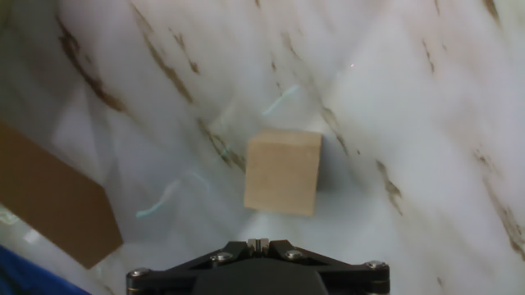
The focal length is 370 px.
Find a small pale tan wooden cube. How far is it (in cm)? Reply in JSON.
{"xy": [283, 150], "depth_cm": 29.6}
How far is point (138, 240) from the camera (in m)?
0.402
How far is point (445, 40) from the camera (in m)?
0.314
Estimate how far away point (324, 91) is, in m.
0.338
